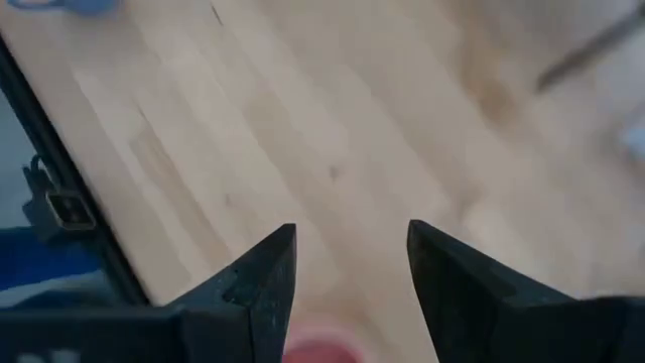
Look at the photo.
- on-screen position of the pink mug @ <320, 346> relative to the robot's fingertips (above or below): below
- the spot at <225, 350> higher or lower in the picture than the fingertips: lower
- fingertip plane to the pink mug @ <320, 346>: 16.1 centimetres
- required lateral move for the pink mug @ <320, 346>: left
